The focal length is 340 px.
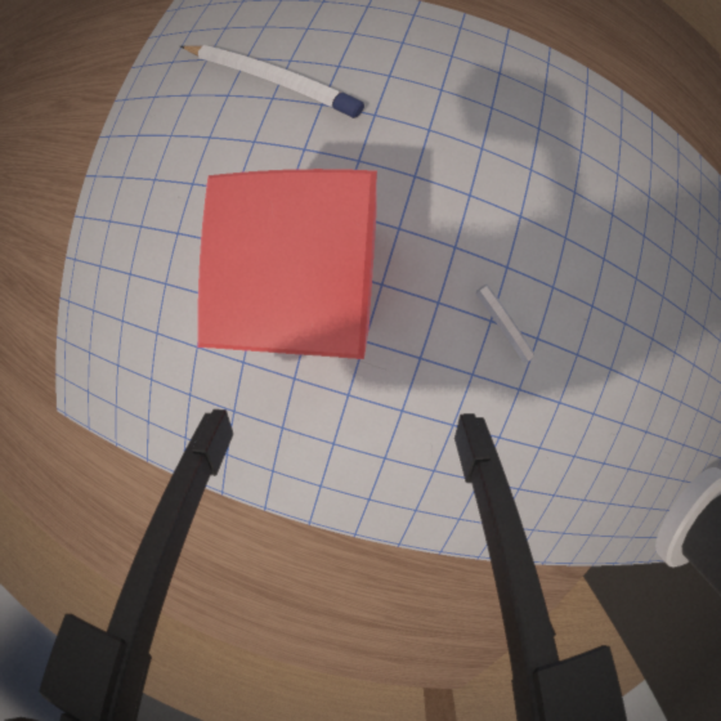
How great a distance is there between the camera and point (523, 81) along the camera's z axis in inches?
4.62

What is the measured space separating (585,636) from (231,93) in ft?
8.507

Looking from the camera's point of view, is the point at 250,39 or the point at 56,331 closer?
the point at 250,39

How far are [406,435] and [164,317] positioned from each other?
0.135 metres

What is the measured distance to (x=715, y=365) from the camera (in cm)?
14.0

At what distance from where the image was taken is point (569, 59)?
110mm

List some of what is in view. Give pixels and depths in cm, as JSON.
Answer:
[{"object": "block", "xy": [287, 262], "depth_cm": 7.8}, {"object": "pencil", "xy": [281, 77], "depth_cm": 11.6}]

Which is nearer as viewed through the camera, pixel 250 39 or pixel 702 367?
pixel 250 39

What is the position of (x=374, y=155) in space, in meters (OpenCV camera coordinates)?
(0.006, -0.092, 0.131)

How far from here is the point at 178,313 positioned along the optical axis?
149mm

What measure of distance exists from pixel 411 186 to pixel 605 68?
0.536 feet

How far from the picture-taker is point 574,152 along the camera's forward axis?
12.4cm

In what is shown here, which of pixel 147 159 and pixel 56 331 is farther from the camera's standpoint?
pixel 56 331

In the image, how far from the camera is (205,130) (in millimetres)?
130

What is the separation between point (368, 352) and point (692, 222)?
221mm

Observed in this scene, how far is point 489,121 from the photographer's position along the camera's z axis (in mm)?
124

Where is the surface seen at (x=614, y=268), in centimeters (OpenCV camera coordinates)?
(13.2, -4.8, 13.5)

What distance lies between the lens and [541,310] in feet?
0.465
